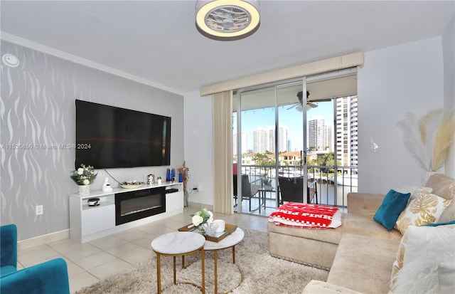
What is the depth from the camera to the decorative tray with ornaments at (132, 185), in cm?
361.8
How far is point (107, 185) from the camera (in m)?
3.359
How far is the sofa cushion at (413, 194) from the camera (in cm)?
207.4
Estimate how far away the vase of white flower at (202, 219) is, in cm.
204.1
